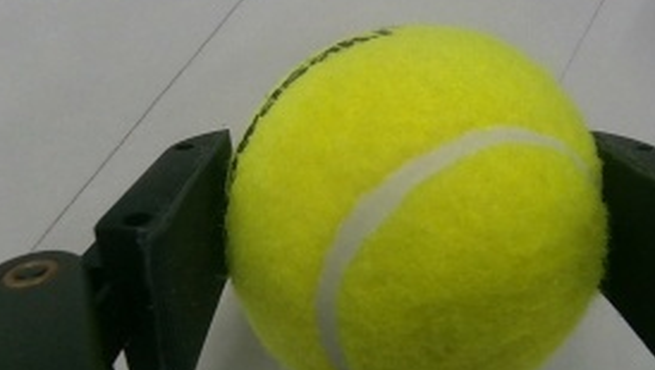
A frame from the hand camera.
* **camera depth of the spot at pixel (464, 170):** 7.2cm.
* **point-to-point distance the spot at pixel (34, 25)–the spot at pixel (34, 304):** 10.3cm.
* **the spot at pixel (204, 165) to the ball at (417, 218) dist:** 4.2cm.
